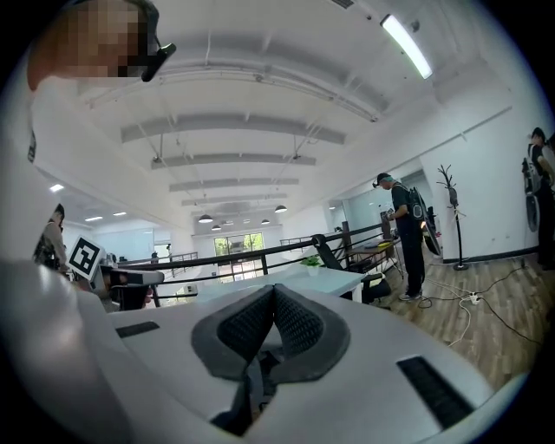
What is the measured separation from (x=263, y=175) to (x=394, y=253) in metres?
5.016

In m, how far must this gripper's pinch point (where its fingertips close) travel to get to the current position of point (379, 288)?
1.522

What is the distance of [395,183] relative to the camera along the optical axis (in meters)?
1.347

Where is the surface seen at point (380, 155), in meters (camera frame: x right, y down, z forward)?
(2.548, -1.545, 2.492)

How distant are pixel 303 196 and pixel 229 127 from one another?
4352 mm

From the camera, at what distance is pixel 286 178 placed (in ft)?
18.379

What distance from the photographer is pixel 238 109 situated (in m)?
2.104

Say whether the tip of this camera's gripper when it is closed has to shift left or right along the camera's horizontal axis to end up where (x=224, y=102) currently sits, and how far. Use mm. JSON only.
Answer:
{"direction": "left", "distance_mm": 943}

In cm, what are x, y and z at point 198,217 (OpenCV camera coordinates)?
(-411.3, -11.0, 642.8)

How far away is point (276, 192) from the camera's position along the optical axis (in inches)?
255.27

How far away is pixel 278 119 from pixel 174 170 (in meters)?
3.497

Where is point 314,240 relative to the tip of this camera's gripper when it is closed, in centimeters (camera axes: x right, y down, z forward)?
(46.8, 19.8, 138.8)

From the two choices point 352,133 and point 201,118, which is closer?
point 201,118

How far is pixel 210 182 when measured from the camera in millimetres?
4770

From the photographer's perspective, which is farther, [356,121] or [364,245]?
[356,121]

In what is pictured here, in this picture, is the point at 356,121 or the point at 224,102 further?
the point at 356,121

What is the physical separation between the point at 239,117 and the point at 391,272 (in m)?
4.438

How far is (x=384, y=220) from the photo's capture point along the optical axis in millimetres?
2501

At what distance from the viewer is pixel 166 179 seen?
375.8 cm

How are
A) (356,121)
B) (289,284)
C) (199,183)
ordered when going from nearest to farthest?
(289,284) < (356,121) < (199,183)

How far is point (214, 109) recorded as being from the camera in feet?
6.447

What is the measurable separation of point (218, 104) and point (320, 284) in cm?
313.3

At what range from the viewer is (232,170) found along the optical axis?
436.1cm

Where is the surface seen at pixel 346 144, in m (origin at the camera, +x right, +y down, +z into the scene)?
(2.135, -2.246, 3.333)

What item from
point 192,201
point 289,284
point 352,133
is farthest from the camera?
point 192,201

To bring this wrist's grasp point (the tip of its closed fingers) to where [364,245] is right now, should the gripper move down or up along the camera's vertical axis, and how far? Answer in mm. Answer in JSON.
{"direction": "down", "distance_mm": 377}

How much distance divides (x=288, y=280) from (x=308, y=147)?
3.917 m
